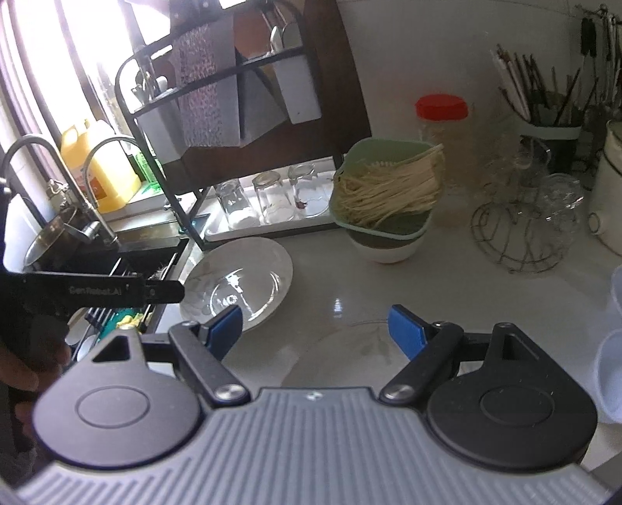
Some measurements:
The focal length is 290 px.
Is it the point at (412,208) or the point at (153,160) that's closer to the camera? Answer in a sentence.
I'd say the point at (412,208).
does the point at (517,192) exceed 20 centimeters in distance from the camera
Yes.
At what distance from the camera does the point at (269,363) appear? A rough figure will do. Answer in a sentence.
I'd estimate 34 centimeters.
